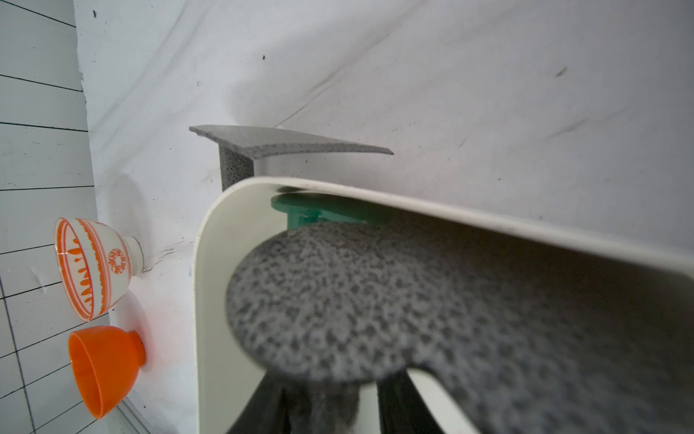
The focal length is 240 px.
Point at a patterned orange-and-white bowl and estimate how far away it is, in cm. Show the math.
Pixel: (99, 258)
Endpoints: (90, 220), (111, 305)
Size in the image = √((111 - 90)² + (305 - 220)²) = 88 px
True size ≈ 9.3 cm
Distance from the camera = focal length × true size / size in the image = 240 × 9.3 / 88 = 25.4 cm
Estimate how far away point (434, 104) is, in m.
0.124
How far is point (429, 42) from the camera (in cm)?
12.1
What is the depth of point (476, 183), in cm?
11.9
